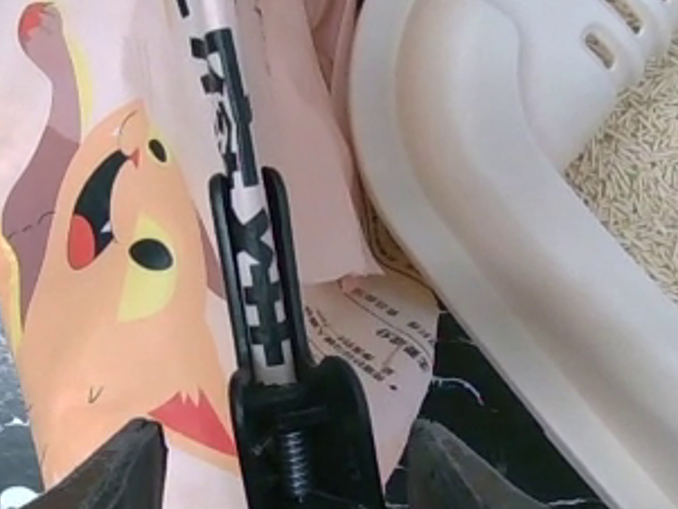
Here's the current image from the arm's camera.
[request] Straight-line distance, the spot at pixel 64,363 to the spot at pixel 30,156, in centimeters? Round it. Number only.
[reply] 6
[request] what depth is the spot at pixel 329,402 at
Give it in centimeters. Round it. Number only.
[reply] 15
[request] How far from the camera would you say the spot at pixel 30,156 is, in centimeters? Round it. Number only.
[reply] 24
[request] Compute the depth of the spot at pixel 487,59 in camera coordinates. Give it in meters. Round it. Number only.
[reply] 0.23
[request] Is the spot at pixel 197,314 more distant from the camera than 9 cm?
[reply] yep
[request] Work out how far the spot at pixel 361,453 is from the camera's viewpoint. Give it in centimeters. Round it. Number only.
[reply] 15
